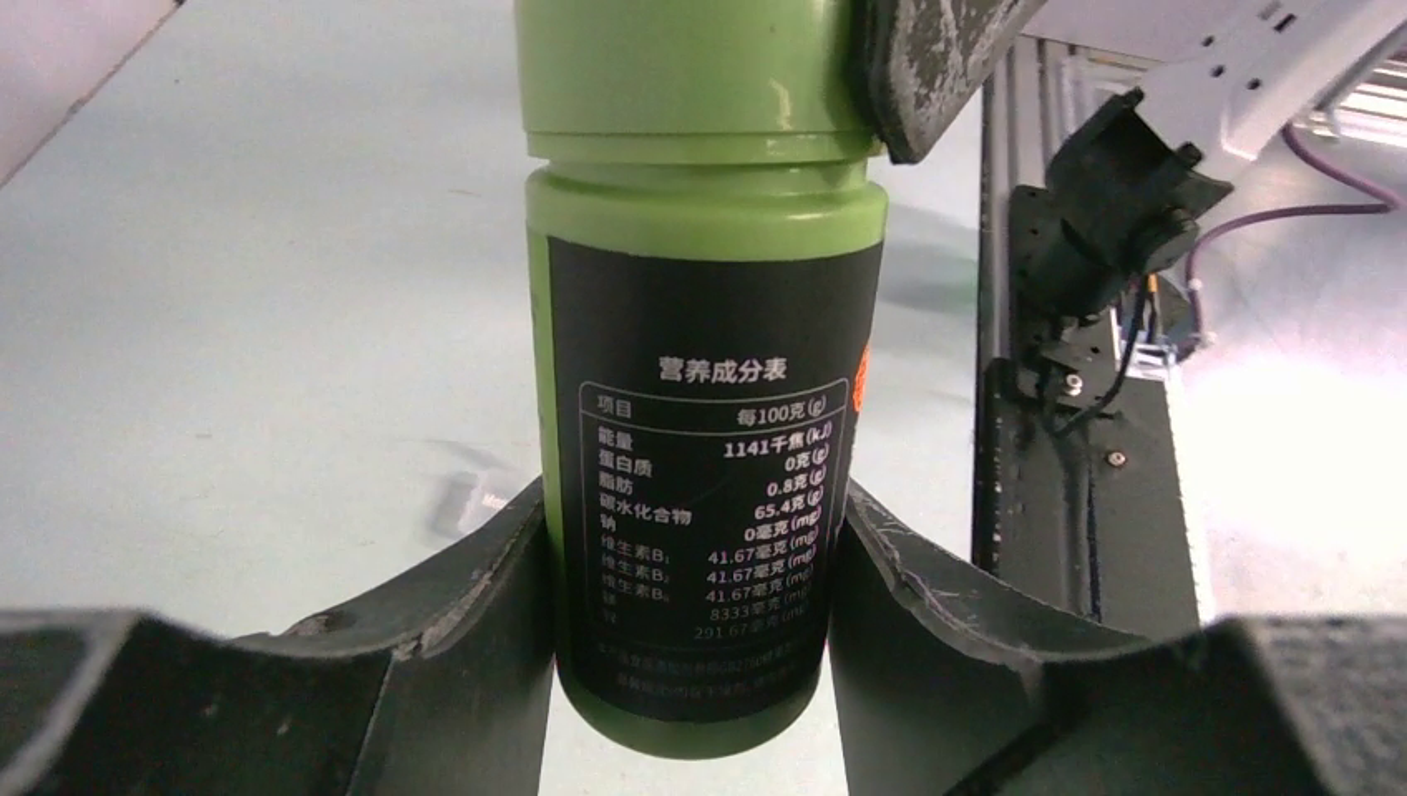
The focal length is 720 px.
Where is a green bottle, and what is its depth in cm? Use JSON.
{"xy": [705, 206], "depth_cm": 8.0}
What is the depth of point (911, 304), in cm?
51.7
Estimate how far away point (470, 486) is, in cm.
42.1
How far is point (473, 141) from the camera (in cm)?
56.0
